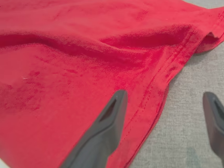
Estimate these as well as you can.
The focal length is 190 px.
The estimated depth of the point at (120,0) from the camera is 27.8 cm.
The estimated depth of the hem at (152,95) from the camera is 15.5 cm.
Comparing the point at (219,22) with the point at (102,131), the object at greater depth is the point at (219,22).
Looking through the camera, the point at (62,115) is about 16.5 cm away.
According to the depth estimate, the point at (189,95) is 15.5 cm from the camera.
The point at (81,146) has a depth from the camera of 7.8 cm.
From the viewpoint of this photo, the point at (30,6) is 28.6 cm away.
